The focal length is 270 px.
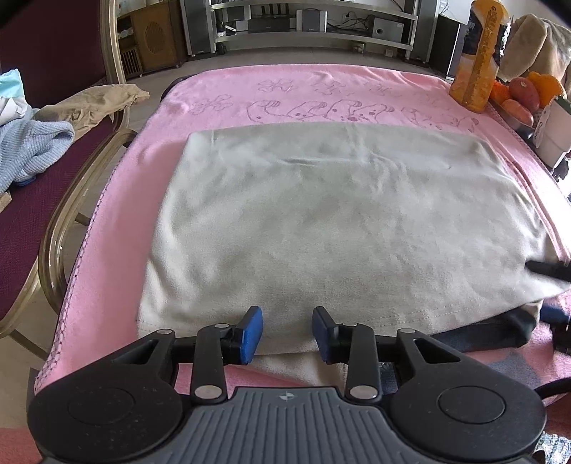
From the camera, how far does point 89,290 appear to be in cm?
17.8

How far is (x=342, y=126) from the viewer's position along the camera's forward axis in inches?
11.33

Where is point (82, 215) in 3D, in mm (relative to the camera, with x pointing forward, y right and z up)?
(236, -237, 42)

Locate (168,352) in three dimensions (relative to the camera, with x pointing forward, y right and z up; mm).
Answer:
(79, -41, -34)

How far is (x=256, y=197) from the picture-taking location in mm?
213

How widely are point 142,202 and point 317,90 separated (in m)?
0.320

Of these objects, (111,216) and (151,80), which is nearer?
(111,216)

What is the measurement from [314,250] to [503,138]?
460mm

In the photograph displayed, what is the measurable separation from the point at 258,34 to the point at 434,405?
2.353 m

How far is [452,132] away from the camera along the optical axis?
299 mm

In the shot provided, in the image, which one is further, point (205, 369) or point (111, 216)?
point (111, 216)

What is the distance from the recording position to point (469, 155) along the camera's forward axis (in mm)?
270

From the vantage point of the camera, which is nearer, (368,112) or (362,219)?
(362,219)

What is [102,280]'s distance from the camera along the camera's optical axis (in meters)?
0.184

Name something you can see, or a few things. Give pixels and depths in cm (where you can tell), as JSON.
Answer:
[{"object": "maroon chair", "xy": [43, 199]}, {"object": "orange bottle", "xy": [479, 53]}, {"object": "blue knit", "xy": [32, 150]}, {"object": "pink towel", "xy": [221, 89], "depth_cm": 38.3}, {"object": "tan cloth", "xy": [96, 104], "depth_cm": 25.8}]

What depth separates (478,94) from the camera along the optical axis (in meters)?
0.357

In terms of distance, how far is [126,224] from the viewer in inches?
8.55

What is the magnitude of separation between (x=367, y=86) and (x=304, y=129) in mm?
233
